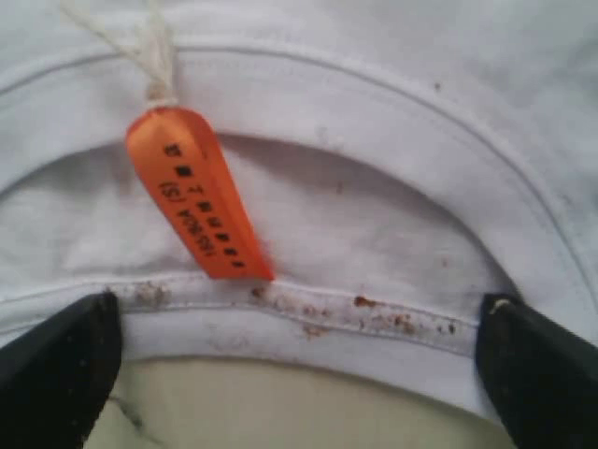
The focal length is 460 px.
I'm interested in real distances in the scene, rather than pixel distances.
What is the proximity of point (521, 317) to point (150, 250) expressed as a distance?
85mm

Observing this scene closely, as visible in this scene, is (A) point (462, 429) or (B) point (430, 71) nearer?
(B) point (430, 71)

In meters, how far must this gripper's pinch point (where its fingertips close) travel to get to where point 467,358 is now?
0.043

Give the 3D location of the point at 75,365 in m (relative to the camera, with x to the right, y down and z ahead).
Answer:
(-0.047, 0.034, 0.098)

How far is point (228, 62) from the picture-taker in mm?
93

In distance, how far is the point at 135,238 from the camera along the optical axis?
108mm

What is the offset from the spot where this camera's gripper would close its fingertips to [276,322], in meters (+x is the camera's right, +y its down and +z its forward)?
(-0.007, -0.002, -0.004)

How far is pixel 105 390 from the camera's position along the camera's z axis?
11.1 centimetres

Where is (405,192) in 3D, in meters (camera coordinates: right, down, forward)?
(0.025, -0.003, 0.106)

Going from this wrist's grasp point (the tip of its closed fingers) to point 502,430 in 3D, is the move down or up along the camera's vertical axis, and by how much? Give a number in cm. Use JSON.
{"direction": "down", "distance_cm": 3.4}

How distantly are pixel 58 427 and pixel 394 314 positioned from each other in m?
0.078

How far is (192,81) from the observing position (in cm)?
9.4

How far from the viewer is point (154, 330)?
11.7 cm

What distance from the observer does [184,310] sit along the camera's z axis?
115mm

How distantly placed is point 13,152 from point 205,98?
44 mm

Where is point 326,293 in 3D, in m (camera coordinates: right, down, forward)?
(0.007, 0.022, 0.113)

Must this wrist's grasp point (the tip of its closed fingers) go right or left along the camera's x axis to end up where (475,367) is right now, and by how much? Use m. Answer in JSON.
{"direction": "right", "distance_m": 0.045}

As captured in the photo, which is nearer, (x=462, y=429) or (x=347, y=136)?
(x=347, y=136)

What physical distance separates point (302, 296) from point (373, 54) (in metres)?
0.058

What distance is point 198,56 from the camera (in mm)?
93

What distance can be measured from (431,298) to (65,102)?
9.6cm

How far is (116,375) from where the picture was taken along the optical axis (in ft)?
0.387

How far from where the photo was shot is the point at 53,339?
9.1 centimetres

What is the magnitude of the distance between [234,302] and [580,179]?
8.6cm
